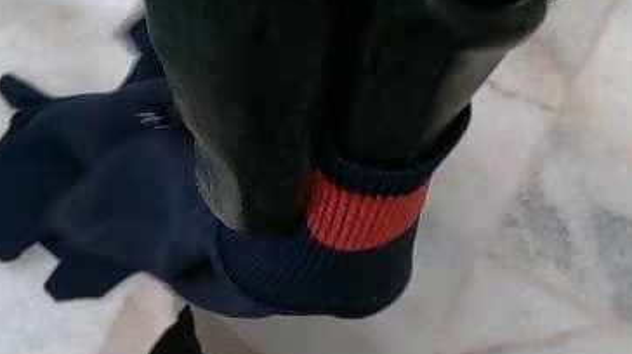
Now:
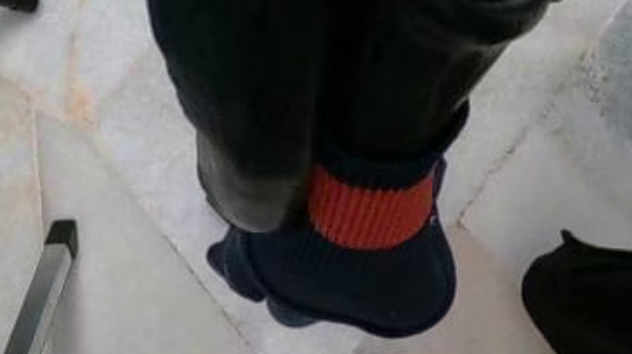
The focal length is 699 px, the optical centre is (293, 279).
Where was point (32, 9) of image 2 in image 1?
out of view
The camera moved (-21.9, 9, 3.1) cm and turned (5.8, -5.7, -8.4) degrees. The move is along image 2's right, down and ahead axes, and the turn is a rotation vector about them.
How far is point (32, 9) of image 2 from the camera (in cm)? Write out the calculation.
Same point in image 1: out of view, so can't triangulate
Depth by eye ≈ 61.6 cm
